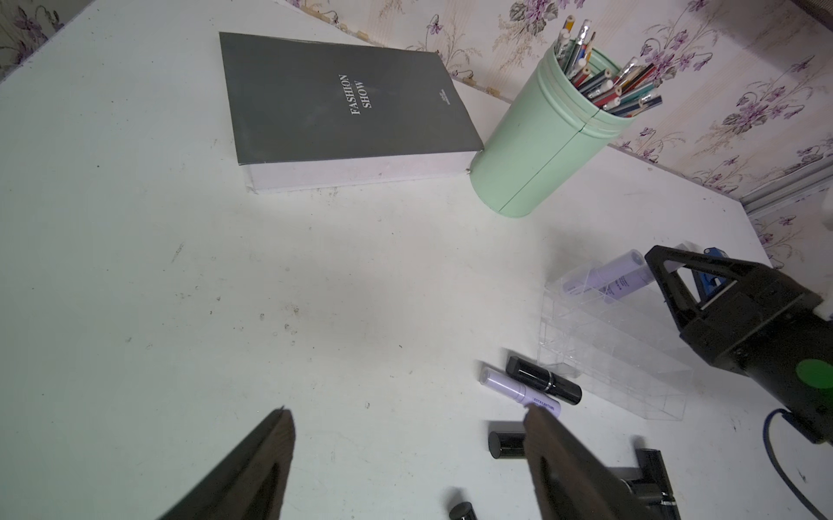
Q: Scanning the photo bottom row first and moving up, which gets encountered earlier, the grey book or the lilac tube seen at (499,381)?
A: the lilac tube
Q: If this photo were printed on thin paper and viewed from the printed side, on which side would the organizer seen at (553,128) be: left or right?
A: right
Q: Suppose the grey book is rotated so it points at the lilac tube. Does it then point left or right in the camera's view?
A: right
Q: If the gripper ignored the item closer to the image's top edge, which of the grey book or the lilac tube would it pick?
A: the lilac tube
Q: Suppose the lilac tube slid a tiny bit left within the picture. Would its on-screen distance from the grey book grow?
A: no
